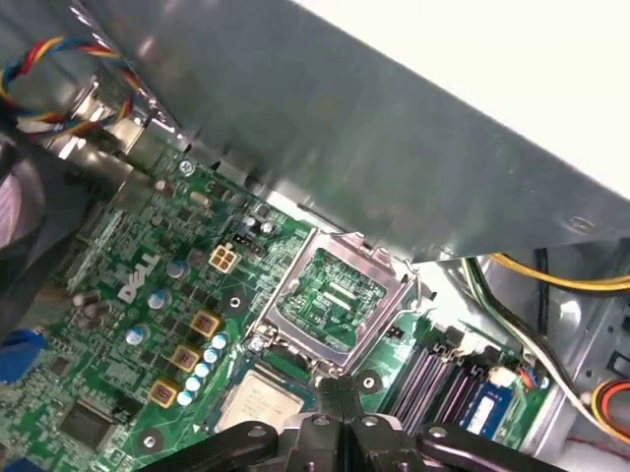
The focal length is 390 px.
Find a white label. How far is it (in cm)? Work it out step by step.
Position in the image: (128, 294)
Endpoints: (123, 300), (151, 256)
Apparent span = sqrt((151 - 123)^2 + (300 - 256)^2) = 52 px
Physical span: about 2.5 cm
Depth = focal length * physical span / apparent span = 390 * 2.5 / 52 = 18.8 cm
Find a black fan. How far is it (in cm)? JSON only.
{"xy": [49, 196], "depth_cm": 12.4}
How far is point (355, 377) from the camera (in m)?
0.186
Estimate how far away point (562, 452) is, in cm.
19.8
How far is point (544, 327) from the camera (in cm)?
20.0
